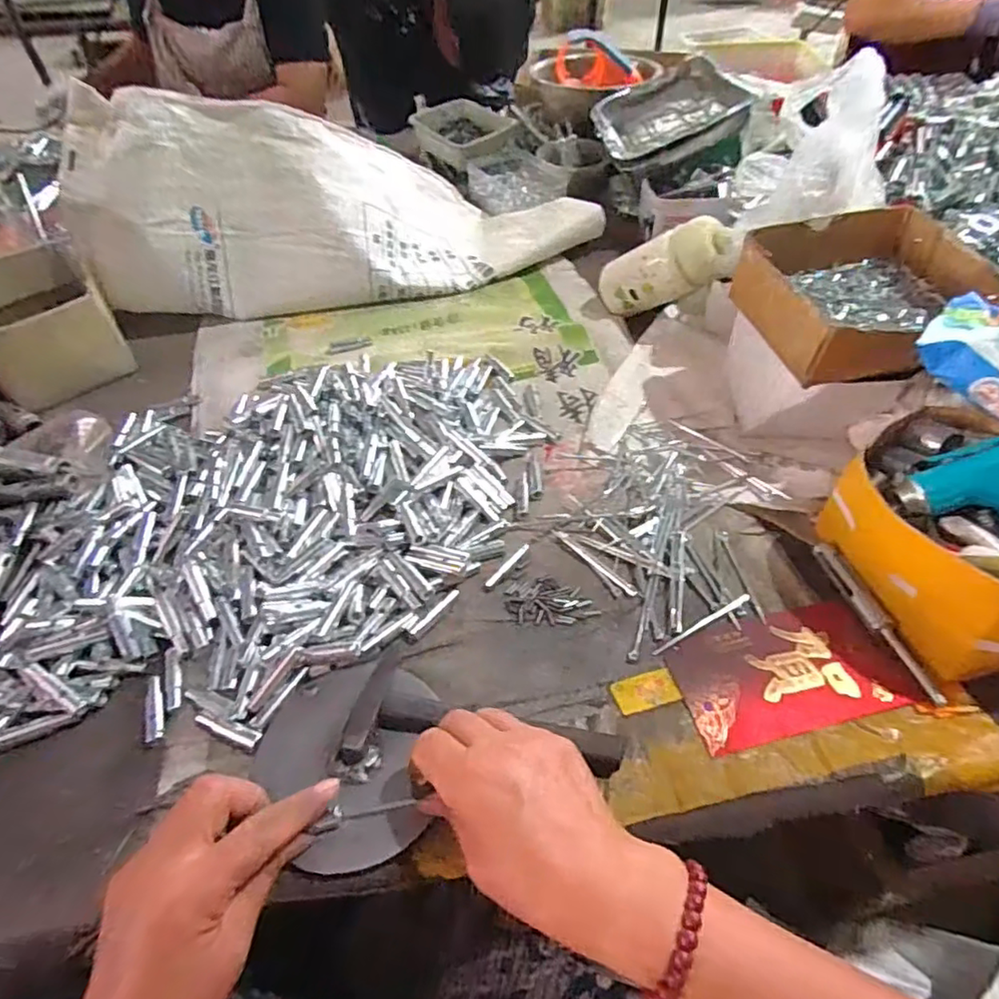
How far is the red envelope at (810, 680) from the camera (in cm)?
42.9
